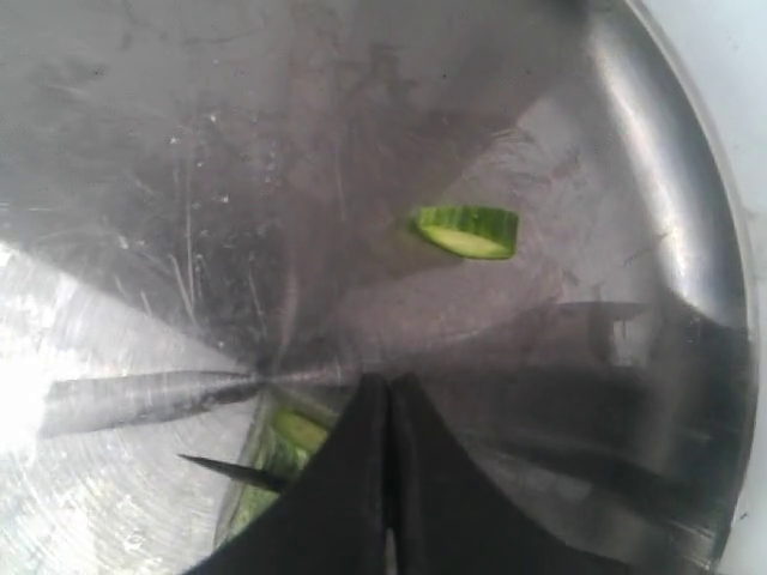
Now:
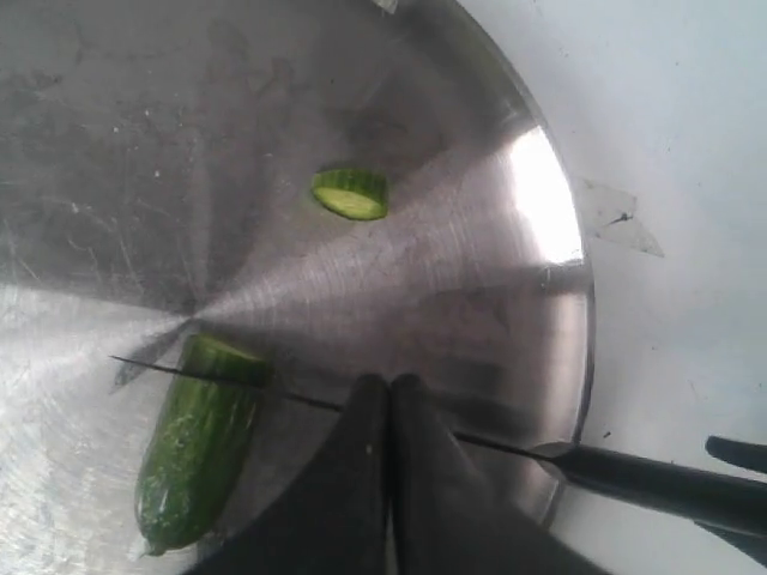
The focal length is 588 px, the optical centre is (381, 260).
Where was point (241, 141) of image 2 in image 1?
[330, 156]
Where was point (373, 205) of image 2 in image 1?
[496, 248]
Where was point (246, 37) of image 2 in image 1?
[340, 16]
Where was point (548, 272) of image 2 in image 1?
[699, 327]
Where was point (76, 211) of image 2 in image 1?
[124, 246]
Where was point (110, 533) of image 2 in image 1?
out of view
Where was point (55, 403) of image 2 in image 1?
[100, 486]
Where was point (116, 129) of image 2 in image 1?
[175, 140]
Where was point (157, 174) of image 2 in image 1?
[226, 198]
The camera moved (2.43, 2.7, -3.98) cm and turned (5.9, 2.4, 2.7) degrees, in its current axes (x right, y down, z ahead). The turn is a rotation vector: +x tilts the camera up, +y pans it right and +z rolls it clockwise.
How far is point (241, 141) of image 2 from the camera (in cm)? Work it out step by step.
Match in image 1: (330, 156)
Lens distortion: small
Without the rotation = (330, 156) rotated by (-5.9, -2.4, -2.7) degrees = (302, 220)
Shift in y = 220 − 141 = 79 px
Pixels from centre = 220 − 260 = -40 px
Depth = (focal length × move down − pixels from centre × move ahead) ÷ shift = (588 × 2.7 − (-40) × (-3.98)) ÷ 79 = (1587.6 − 159.2) ÷ 79 = 1428.4 ÷ 79 = 18.1 cm
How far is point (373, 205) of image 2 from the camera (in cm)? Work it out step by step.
Match in image 1: (496, 248)
Lens distortion: small
Without the rotation = (496, 248) rotated by (-5.9, -2.4, -2.7) degrees = (472, 304)
Shift in x = 472 − 373 = 99 px
Pixels from centre = 472 − 381 = 91 px
Depth = (focal length × move right − pixels from centre × move ahead) ÷ shift = (588 × 2.43 − 91 × (-3.98)) ÷ 99 = (1428.84 − (-362.18)) ÷ 99 = 1791.02 ÷ 99 = 18.1 cm
